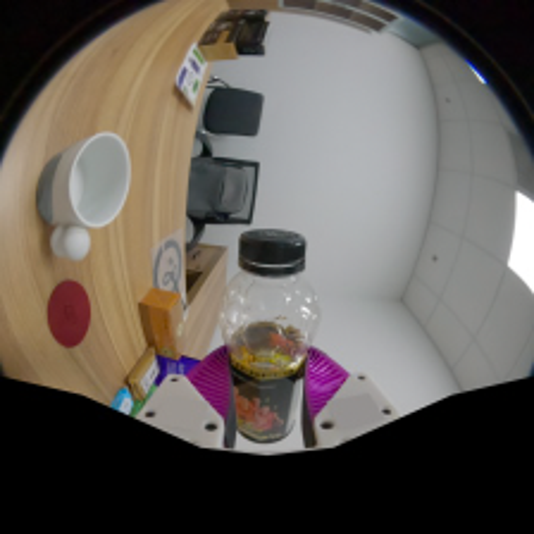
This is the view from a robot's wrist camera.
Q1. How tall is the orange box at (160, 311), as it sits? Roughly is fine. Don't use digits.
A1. three inches

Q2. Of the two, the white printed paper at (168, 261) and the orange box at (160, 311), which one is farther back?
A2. the white printed paper

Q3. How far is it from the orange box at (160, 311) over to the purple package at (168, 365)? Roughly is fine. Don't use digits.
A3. eight inches

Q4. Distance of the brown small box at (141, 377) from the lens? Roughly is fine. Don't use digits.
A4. twelve inches

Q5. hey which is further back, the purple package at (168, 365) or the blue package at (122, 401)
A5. the purple package

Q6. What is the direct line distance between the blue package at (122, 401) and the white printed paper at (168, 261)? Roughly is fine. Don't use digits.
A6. fourteen inches

